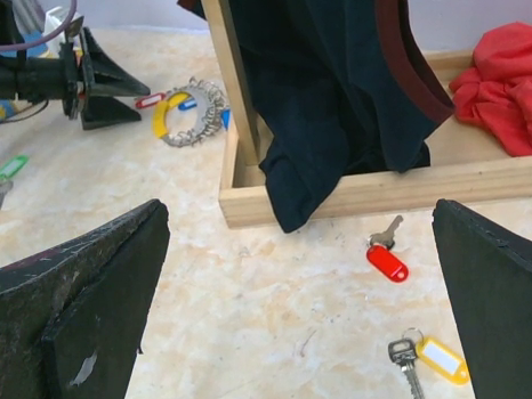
[request] Given the location of the yellow tag at (x=433, y=353), what camera-frame translation (left/right, up/down, forward/back) would bring the red tag at (x=379, y=257) to it?
A. left by 3.5 cm, down by 6.5 cm and back by 7.4 cm
B. right by 3.5 cm, down by 6.5 cm and back by 7.4 cm
C. right by 3.5 cm, up by 6.5 cm and back by 7.4 cm
D. left by 3.5 cm, up by 6.5 cm and back by 7.4 cm
[reply] B.
[request] To head to the red tag at (x=379, y=257), should the silver key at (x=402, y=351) move down or up in the image?
A. up
B. down
[reply] A.
[request] Is the silver key farther left than the robot hand?
A. No
B. Yes
[reply] A.
